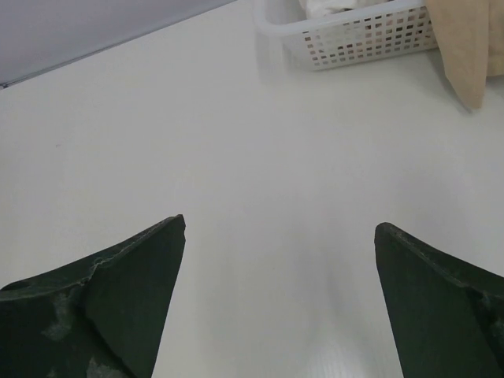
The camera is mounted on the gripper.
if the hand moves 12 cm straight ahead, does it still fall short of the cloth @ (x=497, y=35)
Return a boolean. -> True
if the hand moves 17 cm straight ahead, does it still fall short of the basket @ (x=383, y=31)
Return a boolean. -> True
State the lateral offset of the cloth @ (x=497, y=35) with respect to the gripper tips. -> Roughly 19.2 cm right for the cloth @ (x=497, y=35).
